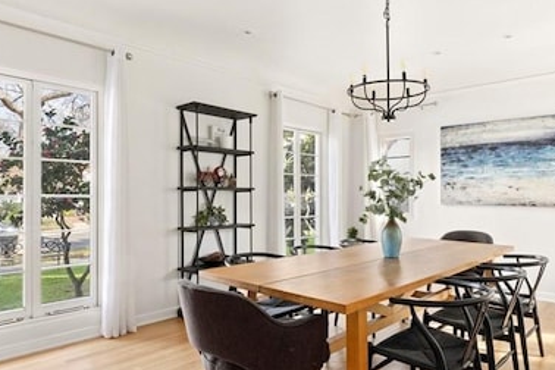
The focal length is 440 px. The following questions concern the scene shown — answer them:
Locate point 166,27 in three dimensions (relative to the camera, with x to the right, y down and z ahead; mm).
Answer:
(-942, -1379, 3990)

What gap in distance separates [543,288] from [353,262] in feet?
10.5

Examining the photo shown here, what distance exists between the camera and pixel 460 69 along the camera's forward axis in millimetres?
4752

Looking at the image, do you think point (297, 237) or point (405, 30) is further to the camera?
point (297, 237)

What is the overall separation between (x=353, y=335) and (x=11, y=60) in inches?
129

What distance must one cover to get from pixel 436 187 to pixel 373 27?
8.98ft

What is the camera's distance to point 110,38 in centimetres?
409

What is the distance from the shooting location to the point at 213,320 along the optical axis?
73.5 inches

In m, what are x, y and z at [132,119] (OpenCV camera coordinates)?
(-1.32, -0.60, 4.27)

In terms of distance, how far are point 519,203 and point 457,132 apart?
1.19m

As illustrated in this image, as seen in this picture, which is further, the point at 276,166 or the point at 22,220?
the point at 276,166

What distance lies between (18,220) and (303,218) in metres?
3.23

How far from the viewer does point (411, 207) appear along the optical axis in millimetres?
5906

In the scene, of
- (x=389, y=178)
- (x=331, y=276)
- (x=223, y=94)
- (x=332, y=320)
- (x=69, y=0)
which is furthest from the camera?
(x=223, y=94)

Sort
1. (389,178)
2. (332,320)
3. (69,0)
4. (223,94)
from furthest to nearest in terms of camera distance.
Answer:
1. (223,94)
2. (332,320)
3. (69,0)
4. (389,178)

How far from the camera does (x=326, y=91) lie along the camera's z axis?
20.0 feet

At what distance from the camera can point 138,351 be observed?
3.57m

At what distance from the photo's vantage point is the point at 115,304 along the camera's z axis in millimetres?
3935

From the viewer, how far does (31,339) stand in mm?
3654

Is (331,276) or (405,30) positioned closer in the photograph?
(331,276)

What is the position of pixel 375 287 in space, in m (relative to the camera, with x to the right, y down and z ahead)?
(0.50, 0.51, 2.14)

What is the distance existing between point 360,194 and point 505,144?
223 centimetres

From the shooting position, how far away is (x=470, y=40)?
3898 millimetres
